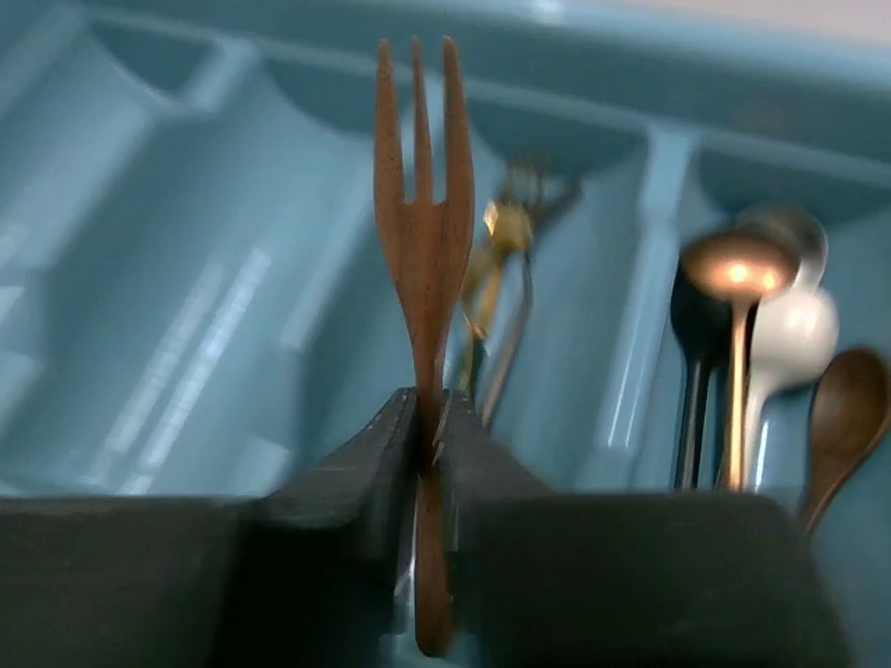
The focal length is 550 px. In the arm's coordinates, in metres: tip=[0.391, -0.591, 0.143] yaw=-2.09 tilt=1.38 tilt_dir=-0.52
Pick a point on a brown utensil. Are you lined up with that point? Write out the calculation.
Brown utensil: pixel (425, 235)
Spot straight below the gripper: (428, 401)
Gap right in the image ≈ 0.002 m
Gap up in the image ≈ 0.028 m
Image right, in the arm's axes = (cos(yaw), sin(yaw)) = (cos(-2.09), sin(-2.09)) = (-0.496, -0.868)
Image up, in the arm's axes = (-sin(yaw), cos(yaw)) = (0.868, -0.496)
Move = gap right * image right + gap up * image up = 0.002 * (-0.496, -0.868) + 0.028 * (0.868, -0.496) = (0.023, -0.016) m
New position = tip + move = (0.391, -0.591) + (0.023, -0.016) = (0.414, -0.607) m
Length of the move = sqrt(0.023^2 + (-0.016)^2) = 0.028 m
Lined up (within 0.02 m)? 0.028 >= 0.02, so no
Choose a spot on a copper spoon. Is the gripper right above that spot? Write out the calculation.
Copper spoon: pixel (734, 265)
Spot straight below the gripper: (428, 401)
Gap right in the image ≈ 0.130 m
Gap up in the image ≈ 0.087 m
Image right, in the arm's axes = (cos(yaw), sin(yaw)) = (cos(-2.09), sin(-2.09)) = (-0.496, -0.868)
Image up, in the arm's axes = (-sin(yaw), cos(yaw)) = (0.868, -0.496)
Move = gap right * image right + gap up * image up = 0.130 * (-0.496, -0.868) + 0.087 * (0.868, -0.496) = (0.011, -0.156) m
New position = tip + move = (0.391, -0.591) + (0.011, -0.156) = (0.402, -0.747) m
Length of the move = sqrt(0.011^2 + (-0.156)^2) = 0.156 m
Lined up (within 0.02 m)? 0.156 >= 0.02, so no
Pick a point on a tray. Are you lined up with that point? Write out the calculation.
Tray: pixel (202, 333)
Spot straight below the gripper: (428, 401)
Gap right in the image ≈ -0.119 m
Gap up in the image ≈ 0.074 m
Image right, in the arm's axes = (cos(yaw), sin(yaw)) = (cos(-2.09), sin(-2.09)) = (-0.496, -0.868)
Image up, in the arm's axes = (-sin(yaw), cos(yaw)) = (0.868, -0.496)
Move = gap right * image right + gap up * image up = -0.119 * (-0.496, -0.868) + 0.074 * (0.868, -0.496) = (0.123, 0.067) m
New position = tip + move = (0.391, -0.591) + (0.123, 0.067) = (0.514, -0.524) m
Length of the move = sqrt(0.123^2 + 0.067^2) = 0.140 m
Lined up (within 0.02 m)? 0.140 >= 0.02, so no
